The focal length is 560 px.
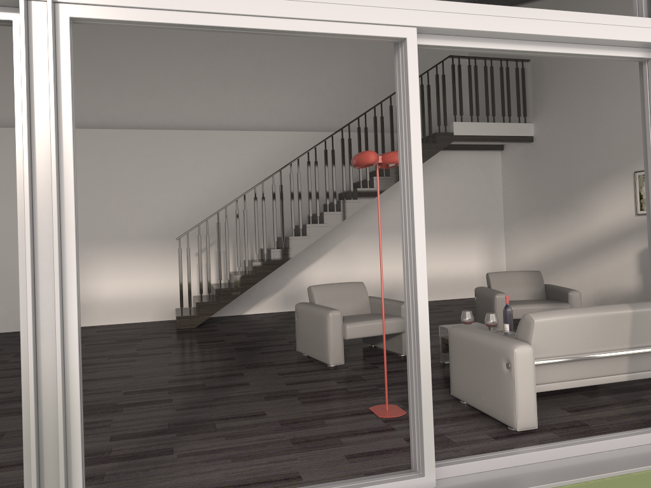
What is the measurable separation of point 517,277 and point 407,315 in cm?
439

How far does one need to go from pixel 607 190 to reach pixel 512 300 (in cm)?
276

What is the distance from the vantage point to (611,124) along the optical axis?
25.8 ft

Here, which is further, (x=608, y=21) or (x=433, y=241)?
(x=433, y=241)

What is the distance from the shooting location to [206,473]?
9.75 feet

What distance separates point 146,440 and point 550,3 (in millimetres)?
8742

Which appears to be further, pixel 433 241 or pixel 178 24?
pixel 433 241

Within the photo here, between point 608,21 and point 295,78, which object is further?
point 295,78

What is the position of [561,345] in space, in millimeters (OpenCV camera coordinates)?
(1460, 764, 3492)

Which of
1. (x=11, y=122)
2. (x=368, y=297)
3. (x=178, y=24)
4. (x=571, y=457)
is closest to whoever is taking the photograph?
(x=178, y=24)

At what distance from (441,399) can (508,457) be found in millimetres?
1279

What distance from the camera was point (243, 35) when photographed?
10297mm

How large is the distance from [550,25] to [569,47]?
211 mm

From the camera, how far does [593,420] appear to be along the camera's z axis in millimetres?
3564

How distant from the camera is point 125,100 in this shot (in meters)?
9.72

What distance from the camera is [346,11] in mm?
2613

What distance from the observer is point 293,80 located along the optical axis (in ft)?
34.5

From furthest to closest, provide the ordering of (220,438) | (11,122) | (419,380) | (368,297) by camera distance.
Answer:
(11,122) > (368,297) > (220,438) > (419,380)

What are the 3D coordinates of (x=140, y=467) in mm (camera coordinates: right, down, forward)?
(-1016, 1345, 3090)

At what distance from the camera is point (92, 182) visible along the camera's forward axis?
8.59 metres

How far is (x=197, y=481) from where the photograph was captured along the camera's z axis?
2.87 meters

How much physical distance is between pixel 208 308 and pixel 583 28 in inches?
249

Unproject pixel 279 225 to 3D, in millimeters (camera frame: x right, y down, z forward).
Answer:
(-764, 51, 9344)
